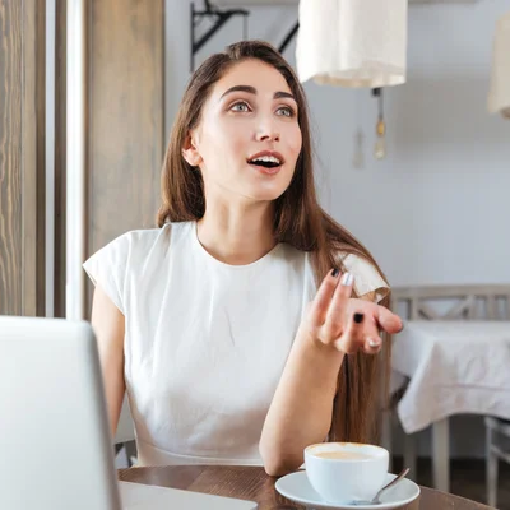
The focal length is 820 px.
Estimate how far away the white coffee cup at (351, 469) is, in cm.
75.8
